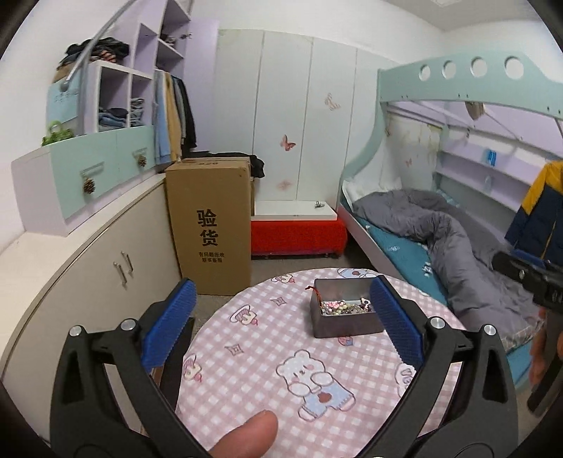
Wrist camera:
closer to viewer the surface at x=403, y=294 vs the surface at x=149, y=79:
The surface at x=403, y=294.
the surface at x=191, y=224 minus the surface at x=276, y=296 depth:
26.5 inches.
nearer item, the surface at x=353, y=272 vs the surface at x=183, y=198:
The surface at x=353, y=272.
